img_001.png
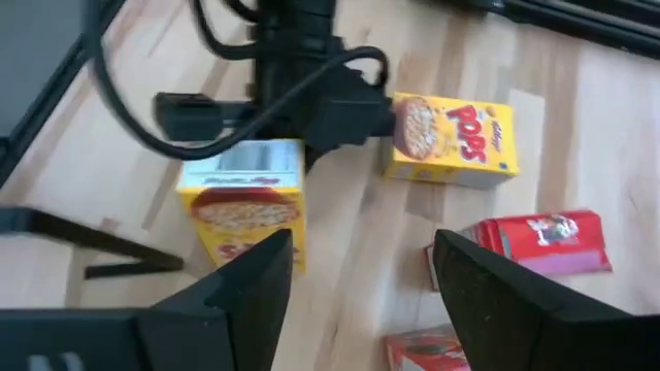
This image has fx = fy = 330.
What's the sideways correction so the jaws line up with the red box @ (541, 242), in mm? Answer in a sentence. I'd say 111 mm to the right.
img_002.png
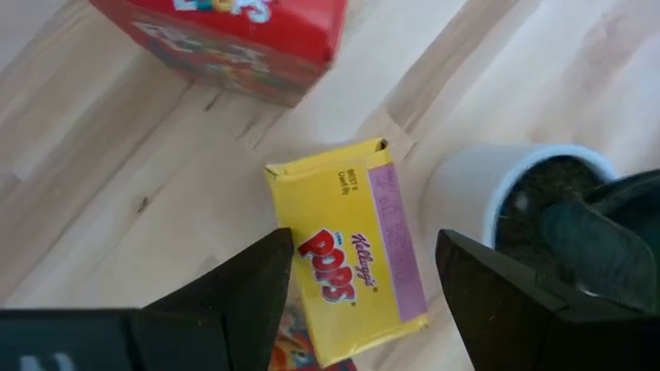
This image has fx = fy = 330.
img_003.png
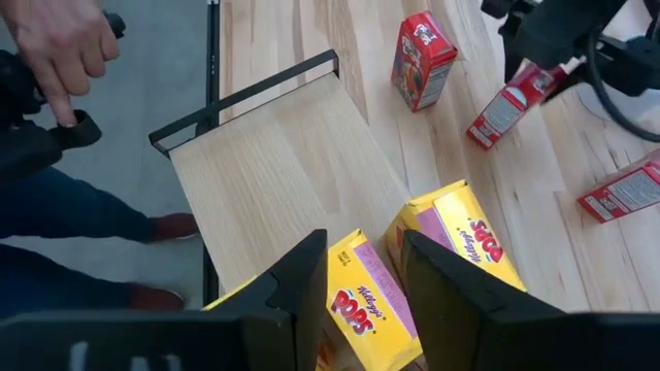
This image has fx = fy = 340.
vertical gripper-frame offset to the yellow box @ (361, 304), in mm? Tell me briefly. Around 63 mm down, I think.
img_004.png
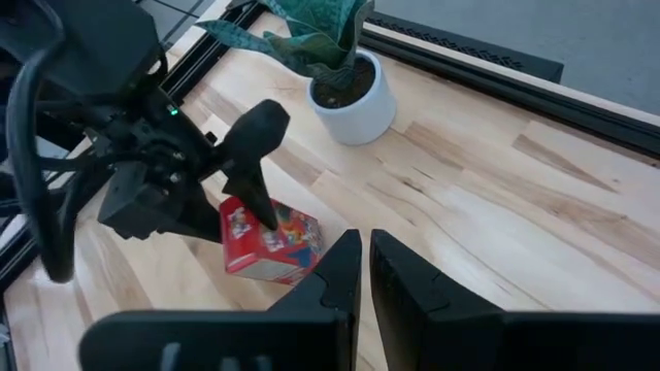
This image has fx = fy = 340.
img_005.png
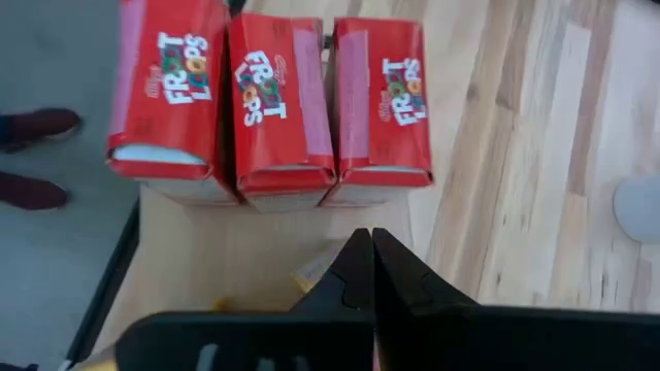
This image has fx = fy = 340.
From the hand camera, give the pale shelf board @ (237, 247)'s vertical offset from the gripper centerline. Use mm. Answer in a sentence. Go 66 mm down.
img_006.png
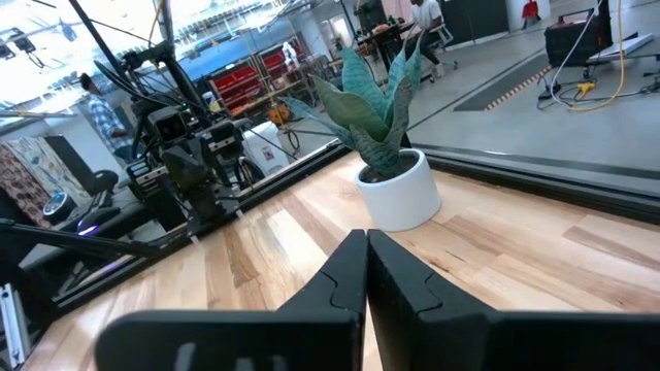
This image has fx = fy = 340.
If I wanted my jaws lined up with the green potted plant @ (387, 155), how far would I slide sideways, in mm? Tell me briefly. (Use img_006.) About 54 mm to the right, I think.
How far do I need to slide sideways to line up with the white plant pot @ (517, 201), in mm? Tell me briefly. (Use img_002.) Roughly 87 mm to the right.
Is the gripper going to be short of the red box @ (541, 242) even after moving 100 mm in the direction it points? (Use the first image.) Nope
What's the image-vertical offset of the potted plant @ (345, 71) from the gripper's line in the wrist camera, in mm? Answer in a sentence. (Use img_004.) Moving 46 mm up aligns it.
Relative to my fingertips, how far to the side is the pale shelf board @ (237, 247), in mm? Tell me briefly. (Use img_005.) 79 mm to the left.
